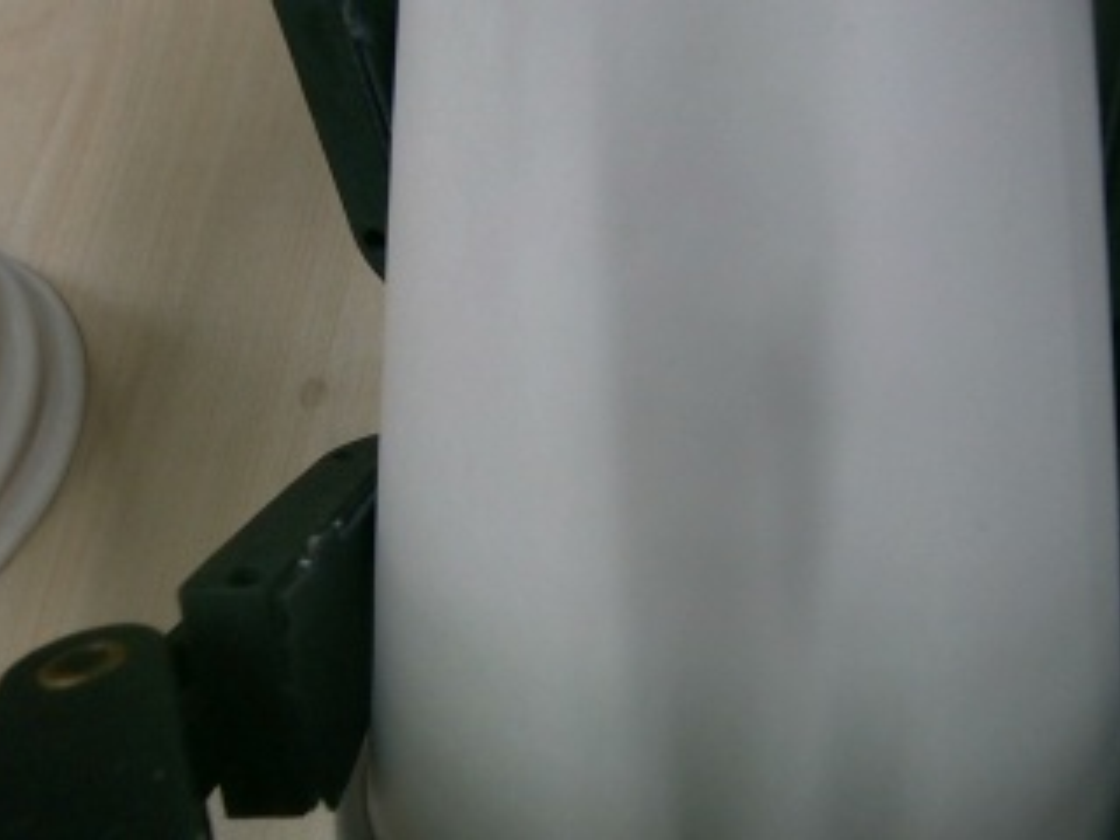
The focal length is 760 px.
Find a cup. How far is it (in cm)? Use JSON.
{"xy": [743, 421], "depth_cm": 5.3}
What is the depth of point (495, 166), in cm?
5.6
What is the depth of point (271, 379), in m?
0.156
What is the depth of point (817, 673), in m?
0.053
